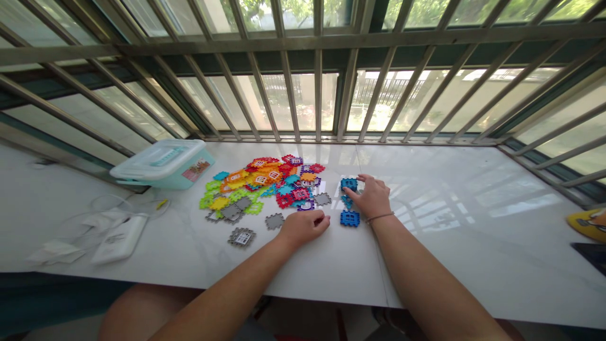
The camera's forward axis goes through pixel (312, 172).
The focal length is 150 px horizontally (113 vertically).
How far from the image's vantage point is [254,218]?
1.425 ft

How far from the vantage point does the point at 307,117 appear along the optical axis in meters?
4.067

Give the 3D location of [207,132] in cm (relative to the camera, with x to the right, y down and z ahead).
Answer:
(-53.5, -27.1, 74.6)

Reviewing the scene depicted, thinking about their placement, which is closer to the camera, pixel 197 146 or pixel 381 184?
pixel 381 184

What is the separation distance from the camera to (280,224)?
0.417m

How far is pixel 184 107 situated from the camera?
641 millimetres

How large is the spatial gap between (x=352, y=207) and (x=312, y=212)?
13.7 centimetres

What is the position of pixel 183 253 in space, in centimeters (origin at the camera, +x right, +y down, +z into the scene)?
(-32.9, 27.2, 37.4)

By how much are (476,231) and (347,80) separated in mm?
1180

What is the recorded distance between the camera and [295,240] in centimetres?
32.8

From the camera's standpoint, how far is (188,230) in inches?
16.57

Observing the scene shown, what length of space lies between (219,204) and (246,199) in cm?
8.3

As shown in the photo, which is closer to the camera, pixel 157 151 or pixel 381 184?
pixel 381 184

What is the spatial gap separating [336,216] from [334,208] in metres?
0.032

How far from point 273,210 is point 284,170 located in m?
0.197

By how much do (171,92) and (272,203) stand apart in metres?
0.725

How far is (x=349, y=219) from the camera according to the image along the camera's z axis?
1.349 feet

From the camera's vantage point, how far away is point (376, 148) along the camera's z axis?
73.4 centimetres

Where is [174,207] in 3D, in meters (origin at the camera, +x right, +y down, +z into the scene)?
(-0.449, 0.151, 0.477)

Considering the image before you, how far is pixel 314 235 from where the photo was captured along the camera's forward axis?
34.5cm
